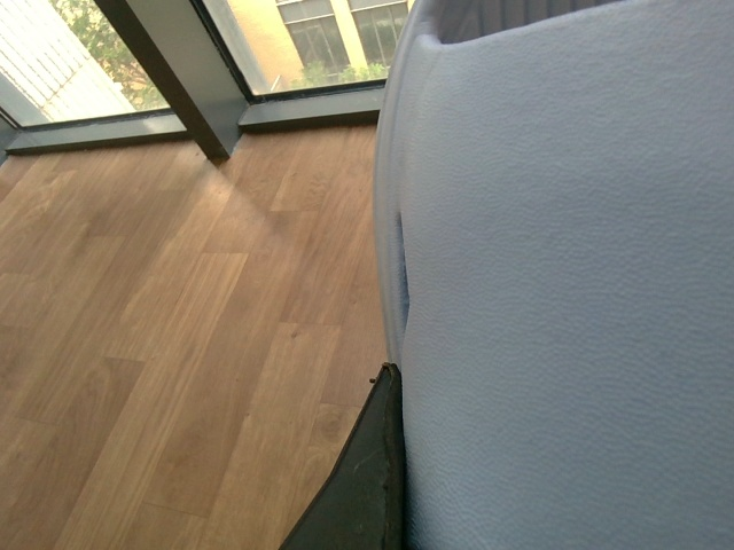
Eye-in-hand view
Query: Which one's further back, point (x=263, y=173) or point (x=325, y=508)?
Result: Point (x=263, y=173)
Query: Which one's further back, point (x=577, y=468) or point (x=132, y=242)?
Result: Point (x=132, y=242)
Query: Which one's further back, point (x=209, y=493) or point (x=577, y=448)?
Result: Point (x=209, y=493)
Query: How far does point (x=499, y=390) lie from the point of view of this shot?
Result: 66 mm
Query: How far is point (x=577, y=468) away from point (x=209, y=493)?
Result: 728 mm
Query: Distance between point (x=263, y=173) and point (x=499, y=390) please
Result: 1077 mm
